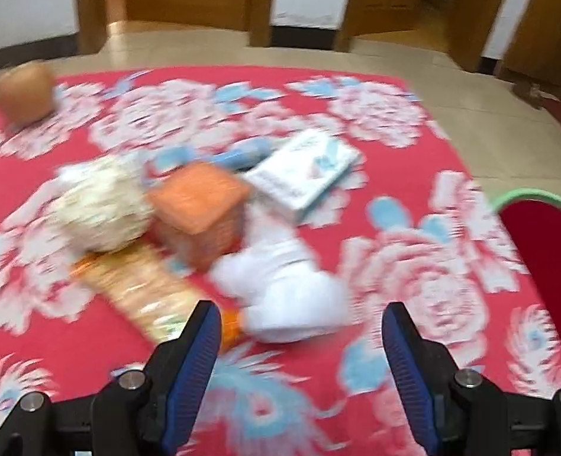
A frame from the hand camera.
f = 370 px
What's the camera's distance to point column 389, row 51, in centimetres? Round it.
Approximately 188 centimetres
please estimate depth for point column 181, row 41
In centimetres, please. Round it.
Approximately 165 centimetres
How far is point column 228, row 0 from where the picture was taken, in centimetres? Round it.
Approximately 165 centimetres
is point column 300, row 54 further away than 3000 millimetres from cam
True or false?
False
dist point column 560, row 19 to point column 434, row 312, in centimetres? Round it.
Approximately 259 centimetres
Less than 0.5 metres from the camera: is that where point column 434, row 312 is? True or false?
True
